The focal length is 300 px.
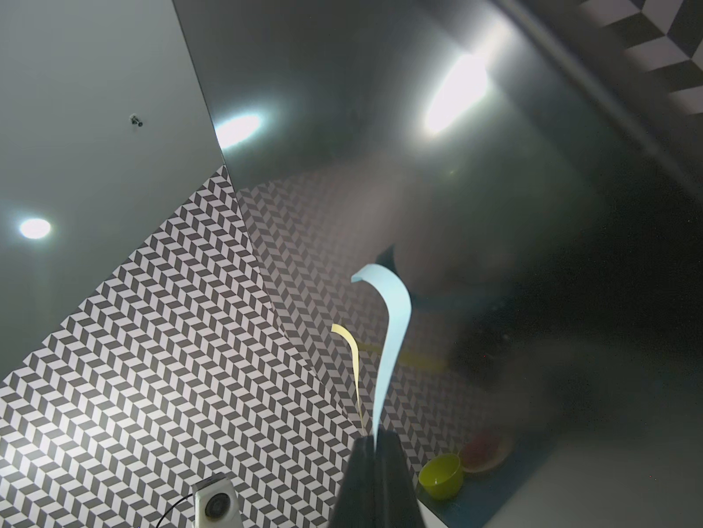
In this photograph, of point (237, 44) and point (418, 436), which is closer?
point (237, 44)

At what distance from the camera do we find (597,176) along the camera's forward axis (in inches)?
1.52

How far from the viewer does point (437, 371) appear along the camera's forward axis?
0.106 meters

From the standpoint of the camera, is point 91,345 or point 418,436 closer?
point 418,436

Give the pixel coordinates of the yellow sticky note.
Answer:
(346, 332)

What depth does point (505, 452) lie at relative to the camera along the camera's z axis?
0.097 metres

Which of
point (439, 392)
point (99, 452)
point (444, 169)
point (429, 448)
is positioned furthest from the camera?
point (99, 452)

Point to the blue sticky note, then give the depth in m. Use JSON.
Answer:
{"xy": [398, 329], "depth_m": 0.099}

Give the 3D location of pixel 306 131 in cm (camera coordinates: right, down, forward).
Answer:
(-1.3, -3.5, 8.5)

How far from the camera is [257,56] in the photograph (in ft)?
0.271

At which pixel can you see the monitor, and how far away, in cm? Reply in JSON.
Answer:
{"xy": [549, 229], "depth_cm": 4.7}

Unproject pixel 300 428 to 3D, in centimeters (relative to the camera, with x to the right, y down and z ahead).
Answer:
(-13.0, 39.1, 73.5)

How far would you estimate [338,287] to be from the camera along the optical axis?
142 millimetres

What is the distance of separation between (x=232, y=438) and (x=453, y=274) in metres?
0.811

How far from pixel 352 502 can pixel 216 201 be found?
866 millimetres

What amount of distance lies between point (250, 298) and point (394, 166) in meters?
0.771

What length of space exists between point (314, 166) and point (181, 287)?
31.10 inches

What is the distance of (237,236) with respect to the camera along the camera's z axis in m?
0.806

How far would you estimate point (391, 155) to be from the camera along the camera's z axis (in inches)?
2.52

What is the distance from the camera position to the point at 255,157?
0.128 meters
